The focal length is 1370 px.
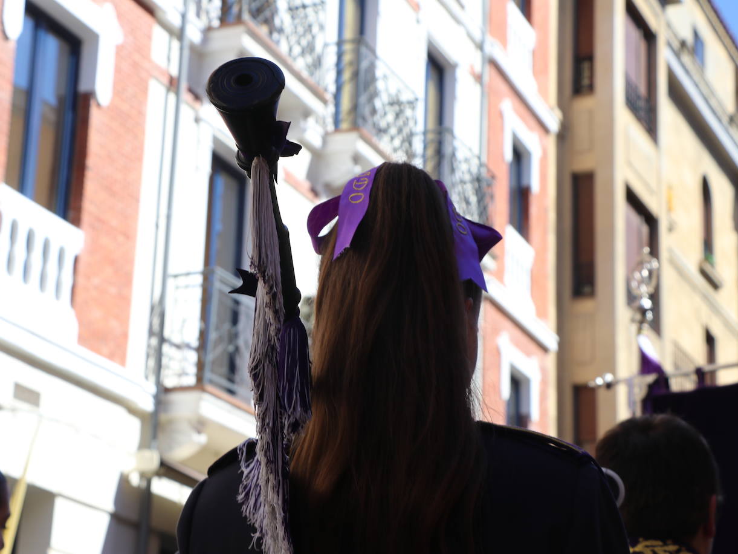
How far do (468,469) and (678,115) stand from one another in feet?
77.0

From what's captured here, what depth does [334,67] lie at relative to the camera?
553 inches

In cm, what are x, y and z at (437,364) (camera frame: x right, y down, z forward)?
(10, 13, 200)

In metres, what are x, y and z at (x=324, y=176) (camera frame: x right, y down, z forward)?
(-0.44, -1.01, 13.71)

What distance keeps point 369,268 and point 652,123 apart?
21.2 metres

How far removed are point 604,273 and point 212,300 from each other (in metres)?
9.92

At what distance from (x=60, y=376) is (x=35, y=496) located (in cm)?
88

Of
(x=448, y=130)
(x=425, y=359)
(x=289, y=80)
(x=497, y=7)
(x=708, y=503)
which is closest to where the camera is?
(x=425, y=359)

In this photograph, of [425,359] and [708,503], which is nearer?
[425,359]

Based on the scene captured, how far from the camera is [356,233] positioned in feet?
7.05

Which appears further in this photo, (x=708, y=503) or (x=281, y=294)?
(x=708, y=503)

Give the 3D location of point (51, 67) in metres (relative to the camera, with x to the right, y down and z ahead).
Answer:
(-2.40, -1.58, 10.32)

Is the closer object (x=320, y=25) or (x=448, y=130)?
(x=320, y=25)

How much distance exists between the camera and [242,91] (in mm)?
1885

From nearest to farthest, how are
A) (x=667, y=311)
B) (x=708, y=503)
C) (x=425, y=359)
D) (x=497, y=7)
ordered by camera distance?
(x=425, y=359) < (x=708, y=503) < (x=497, y=7) < (x=667, y=311)

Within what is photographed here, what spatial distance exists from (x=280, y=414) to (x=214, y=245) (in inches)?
400

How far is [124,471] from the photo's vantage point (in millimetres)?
10625

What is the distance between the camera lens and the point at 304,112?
12.8 meters

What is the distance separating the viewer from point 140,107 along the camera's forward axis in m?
11.0

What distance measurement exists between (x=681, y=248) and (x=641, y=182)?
2.81 m

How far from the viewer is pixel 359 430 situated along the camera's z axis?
201 cm

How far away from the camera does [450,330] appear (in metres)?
2.03

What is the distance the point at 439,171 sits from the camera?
15.9 metres
